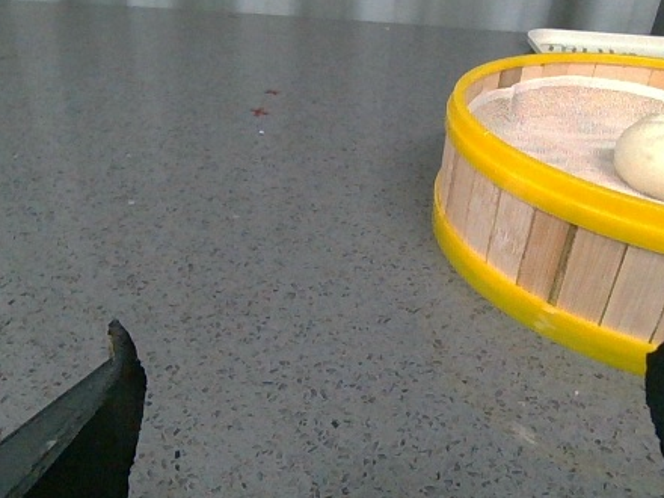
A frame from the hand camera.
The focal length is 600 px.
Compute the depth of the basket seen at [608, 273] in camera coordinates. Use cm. 21.7
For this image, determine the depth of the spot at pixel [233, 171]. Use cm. 36.0
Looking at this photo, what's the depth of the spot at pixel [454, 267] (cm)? 28.0
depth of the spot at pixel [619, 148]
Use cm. 30.5
